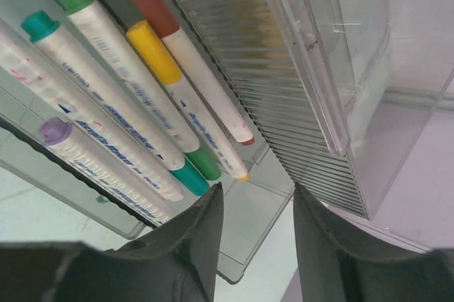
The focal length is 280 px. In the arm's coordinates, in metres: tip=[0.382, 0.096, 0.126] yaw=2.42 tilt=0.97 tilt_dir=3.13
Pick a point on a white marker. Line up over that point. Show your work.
White marker: at (70, 144)
Going straight down, the gripper lands at: (204, 167)
Error right in the image ≈ -0.070 m
Error up in the image ≈ 0.031 m
Image right, in the arm's axes = (cos(yaw), sin(yaw)) = (cos(2.42), sin(2.42)) = (-0.751, 0.661)
Image up, in the arm's axes = (-sin(yaw), cos(yaw)) = (-0.661, -0.751)
Move = error right · image right + error up · image up = -0.070 · (-0.751, 0.661) + 0.031 · (-0.661, -0.751) = (0.032, -0.070) m
Goal = tip + move = (0.382, 0.096) + (0.032, -0.070) = (0.414, 0.026) m
Length of the move = √(0.032² + (-0.070)²) = 0.077 m
Lined up already (within 0.02 m)? 0.077 ≥ 0.02, so no
